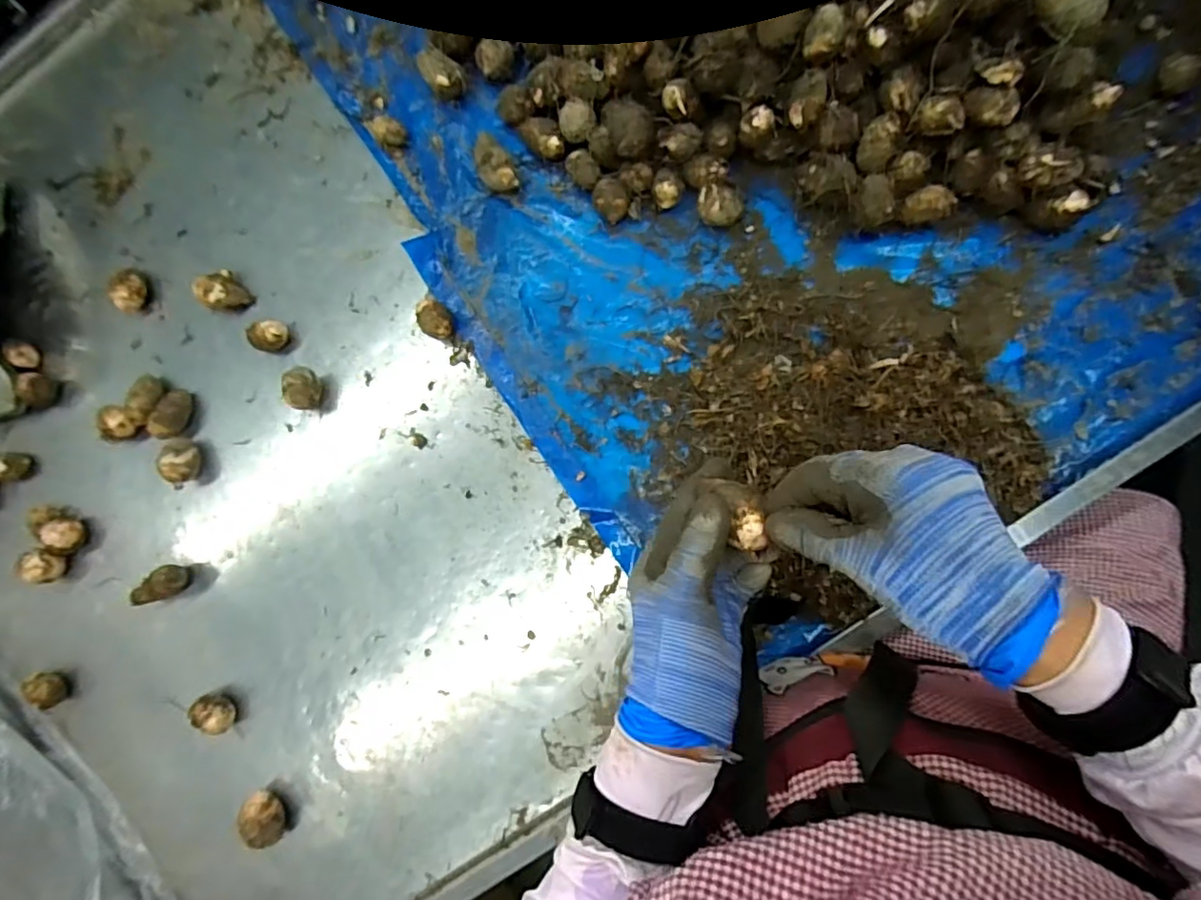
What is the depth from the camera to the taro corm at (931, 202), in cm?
52.0
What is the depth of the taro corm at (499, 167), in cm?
59.2
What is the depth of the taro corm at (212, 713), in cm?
59.1
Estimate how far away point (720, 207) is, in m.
0.540
